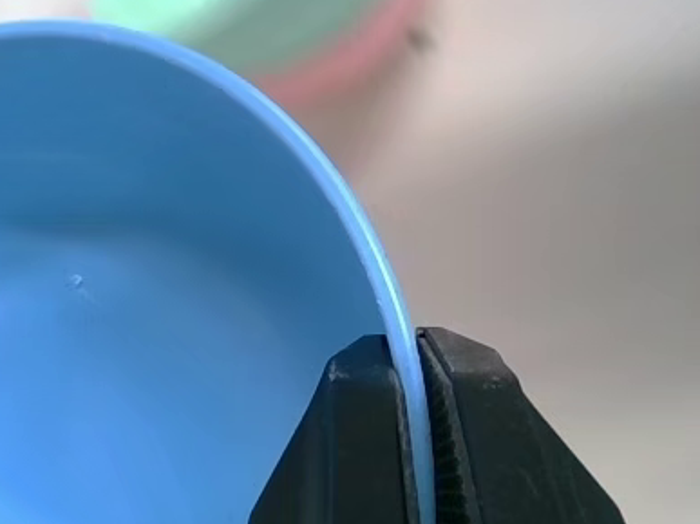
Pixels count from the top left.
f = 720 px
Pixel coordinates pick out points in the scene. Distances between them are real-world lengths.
The vector from the point at (254,293) to the point at (35,495) has a length of 6 cm.
The direct distance between the point at (6,243) and the point at (236,93) works out to 7 cm.
Along the camera's viewing axis, the point at (236,93) is 9 cm out.
In camera coordinates, the point at (254,293) has a depth of 13 cm.
Straight-line distance, the point at (75,217) to the point at (565,501): 10 cm.
Relative to the camera, the point at (565,501) sits at a depth of 6 cm.
The estimated depth of the point at (387,111) from the camera is 27 cm.
